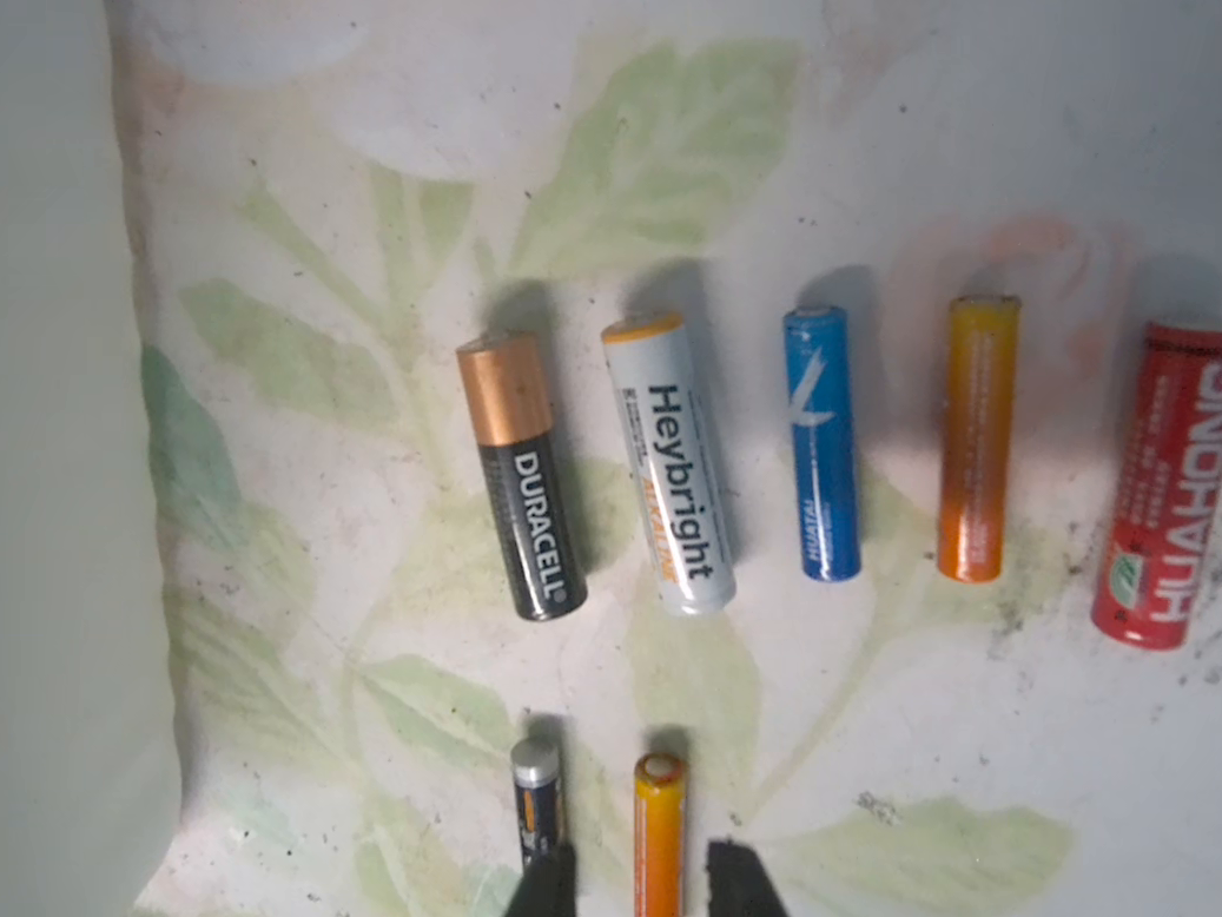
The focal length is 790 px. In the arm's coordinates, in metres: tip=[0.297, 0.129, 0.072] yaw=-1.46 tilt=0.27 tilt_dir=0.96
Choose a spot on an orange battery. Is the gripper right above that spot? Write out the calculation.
Orange battery: at (656, 871)
Where the gripper would land: (686, 609)
Gap right in the image ≈ -0.004 m
Gap up in the image ≈ -0.052 m
Image right, in the arm's axes = (cos(yaw), sin(yaw)) = (cos(-1.46), sin(-1.46)) = (0.111, -0.994)
Image up, in the arm's axes = (-sin(yaw), cos(yaw)) = (0.994, 0.111)
Move = gap right × image right + gap up × image up = -0.004 × (0.111, -0.994) + (-0.052) × (0.994, 0.111) = (-0.052, -0.002) m
Target = tip + move = (0.297, 0.129) + (-0.052, -0.002) = (0.245, 0.127) m
Length of the move = √((-0.052)² + (-0.002)²) = 0.052 m
Lined up (within 0.02 m)? 0.052 ≥ 0.02, so no
